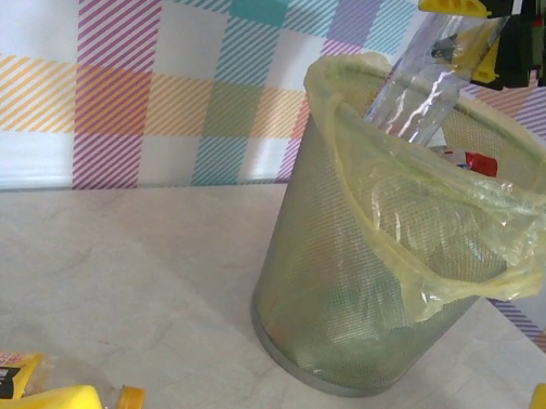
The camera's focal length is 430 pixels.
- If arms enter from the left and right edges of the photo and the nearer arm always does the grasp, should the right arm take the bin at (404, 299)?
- yes
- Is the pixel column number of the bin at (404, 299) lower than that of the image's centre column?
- no
